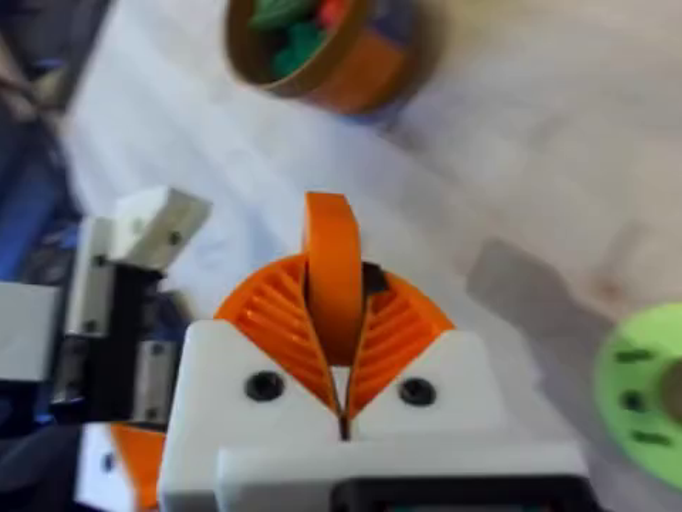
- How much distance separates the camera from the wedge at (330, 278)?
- 180 mm.
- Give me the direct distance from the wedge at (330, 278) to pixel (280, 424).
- 65 mm.
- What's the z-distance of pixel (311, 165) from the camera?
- 459 mm.
